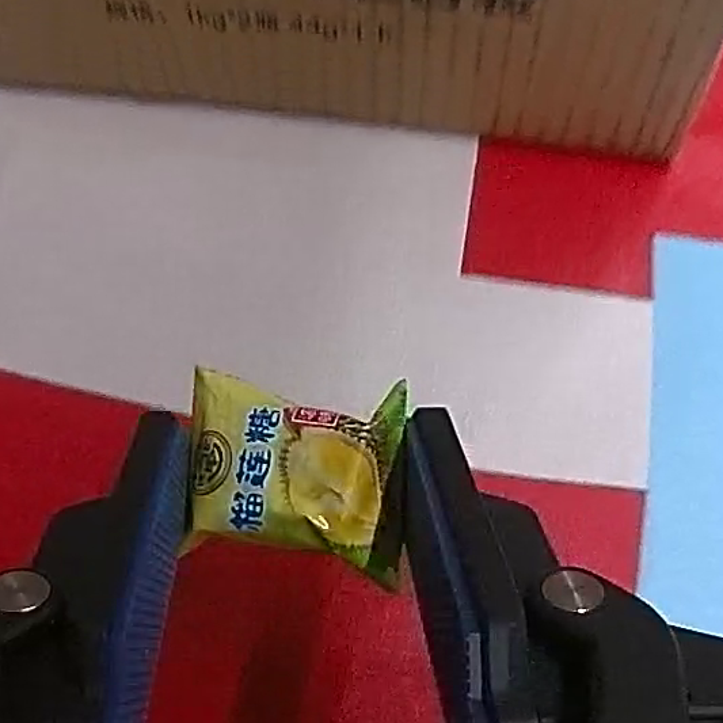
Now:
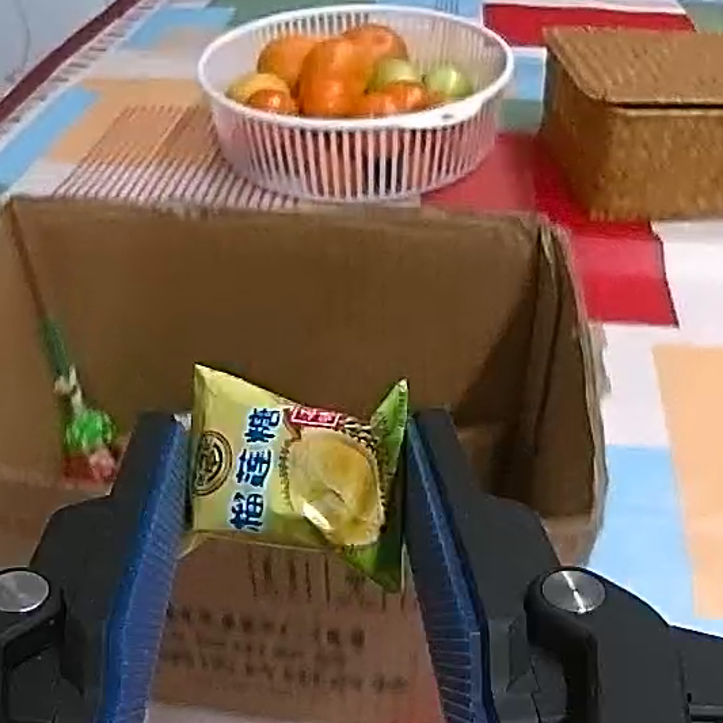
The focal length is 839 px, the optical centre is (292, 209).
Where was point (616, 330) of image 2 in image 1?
out of view
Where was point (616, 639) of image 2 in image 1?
on the gripper
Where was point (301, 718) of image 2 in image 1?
[357, 106]
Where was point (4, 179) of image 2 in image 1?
out of view
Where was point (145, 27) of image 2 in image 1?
out of view
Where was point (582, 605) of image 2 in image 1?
on the gripper
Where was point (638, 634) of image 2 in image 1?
on the gripper
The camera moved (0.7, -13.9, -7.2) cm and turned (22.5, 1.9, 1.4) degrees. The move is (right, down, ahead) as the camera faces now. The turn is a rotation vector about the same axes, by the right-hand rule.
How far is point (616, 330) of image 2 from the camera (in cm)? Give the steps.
Same point in image 1: out of view, so can't triangulate
Depth ~ 47.7 cm
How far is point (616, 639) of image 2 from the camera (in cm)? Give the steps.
Same point in image 1: it moves with the camera, so can't triangulate
Depth ~ 6.7 cm
